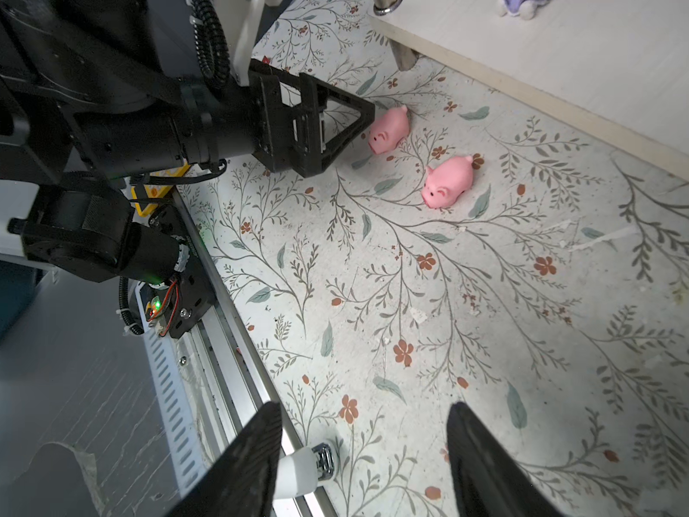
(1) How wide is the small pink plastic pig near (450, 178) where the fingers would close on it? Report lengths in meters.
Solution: Maybe 0.039 meters.
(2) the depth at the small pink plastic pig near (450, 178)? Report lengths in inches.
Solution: Depth: 9.5 inches.
